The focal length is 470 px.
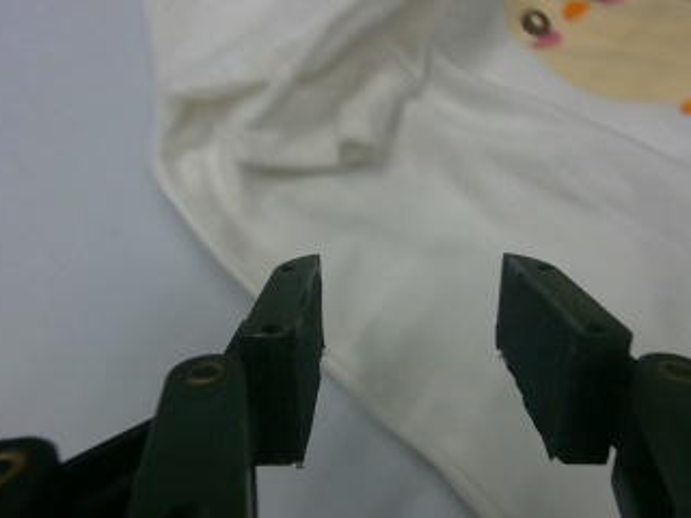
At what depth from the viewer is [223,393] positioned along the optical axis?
0.210 feet

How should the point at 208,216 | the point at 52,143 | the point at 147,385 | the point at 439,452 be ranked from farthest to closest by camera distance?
1. the point at 52,143
2. the point at 208,216
3. the point at 147,385
4. the point at 439,452

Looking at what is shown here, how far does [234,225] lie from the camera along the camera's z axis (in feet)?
0.567

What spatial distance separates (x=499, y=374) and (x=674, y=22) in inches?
6.00

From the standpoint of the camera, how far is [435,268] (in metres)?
0.153

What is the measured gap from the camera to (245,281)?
16.3 cm

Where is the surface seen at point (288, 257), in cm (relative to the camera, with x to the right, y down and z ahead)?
(-1.9, 0.0, 16.4)

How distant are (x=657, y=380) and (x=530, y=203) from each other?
4.03 inches

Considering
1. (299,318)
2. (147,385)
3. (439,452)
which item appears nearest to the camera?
(299,318)

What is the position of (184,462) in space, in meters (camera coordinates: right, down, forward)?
(-0.018, 0.022, 0.052)

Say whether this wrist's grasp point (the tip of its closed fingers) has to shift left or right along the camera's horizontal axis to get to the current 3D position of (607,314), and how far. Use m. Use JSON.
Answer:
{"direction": "right", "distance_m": 0.025}

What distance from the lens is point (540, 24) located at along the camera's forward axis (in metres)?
0.181

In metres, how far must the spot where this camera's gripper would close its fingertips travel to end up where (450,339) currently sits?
0.039

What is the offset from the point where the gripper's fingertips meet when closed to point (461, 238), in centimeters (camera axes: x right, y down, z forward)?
(2.3, -1.4, 4.3)

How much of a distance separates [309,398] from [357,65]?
0.154 m

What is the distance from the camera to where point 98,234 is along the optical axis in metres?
0.181

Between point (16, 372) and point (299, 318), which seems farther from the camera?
point (16, 372)

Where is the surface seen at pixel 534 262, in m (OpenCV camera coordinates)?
(0.037, 0.001, 0.090)

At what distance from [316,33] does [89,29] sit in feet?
0.372

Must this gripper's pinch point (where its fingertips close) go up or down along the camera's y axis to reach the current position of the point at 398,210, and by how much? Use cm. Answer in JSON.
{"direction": "up", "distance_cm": 2.5}

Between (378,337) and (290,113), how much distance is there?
9.9cm

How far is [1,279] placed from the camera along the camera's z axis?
0.181 m

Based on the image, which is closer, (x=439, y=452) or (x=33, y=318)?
(x=439, y=452)

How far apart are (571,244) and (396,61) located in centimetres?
10.2

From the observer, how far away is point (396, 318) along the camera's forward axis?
5.87 inches

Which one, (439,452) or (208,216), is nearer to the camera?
(439,452)

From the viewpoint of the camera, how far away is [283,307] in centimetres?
7.9
